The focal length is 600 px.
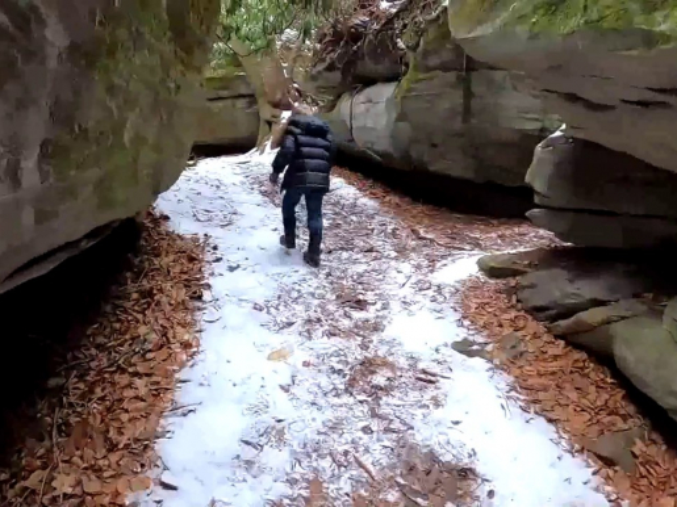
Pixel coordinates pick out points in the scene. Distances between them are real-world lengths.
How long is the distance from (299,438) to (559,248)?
141 inches

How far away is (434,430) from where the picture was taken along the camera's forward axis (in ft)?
15.4

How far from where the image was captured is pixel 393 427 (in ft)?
15.4

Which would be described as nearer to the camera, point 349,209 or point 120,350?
point 120,350

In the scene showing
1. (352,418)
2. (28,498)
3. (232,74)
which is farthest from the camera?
(232,74)

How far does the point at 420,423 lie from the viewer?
4746 mm

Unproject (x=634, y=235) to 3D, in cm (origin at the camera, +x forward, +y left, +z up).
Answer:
(542, -271, 16)

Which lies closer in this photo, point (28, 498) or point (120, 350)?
point (28, 498)

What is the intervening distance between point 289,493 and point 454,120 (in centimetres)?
617

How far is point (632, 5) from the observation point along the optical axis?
3.13 meters

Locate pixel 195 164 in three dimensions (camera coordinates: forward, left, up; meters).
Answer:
(10.91, 2.58, 1.60)

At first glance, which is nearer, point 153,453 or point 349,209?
point 153,453

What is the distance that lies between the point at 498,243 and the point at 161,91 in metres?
5.12

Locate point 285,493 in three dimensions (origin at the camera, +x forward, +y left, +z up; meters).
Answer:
(4.10, 0.36, -1.63)

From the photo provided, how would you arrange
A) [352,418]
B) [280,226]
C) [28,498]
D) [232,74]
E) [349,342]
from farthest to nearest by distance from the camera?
[232,74] → [280,226] → [349,342] → [352,418] → [28,498]

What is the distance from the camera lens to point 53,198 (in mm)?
3352

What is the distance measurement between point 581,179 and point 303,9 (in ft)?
15.4

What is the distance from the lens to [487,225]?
894 cm

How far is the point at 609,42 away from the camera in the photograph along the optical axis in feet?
10.8

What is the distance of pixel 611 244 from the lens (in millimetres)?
5602

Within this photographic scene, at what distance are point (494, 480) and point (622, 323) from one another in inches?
71.2

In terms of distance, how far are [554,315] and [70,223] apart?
433 centimetres

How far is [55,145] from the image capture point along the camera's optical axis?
3.23 metres
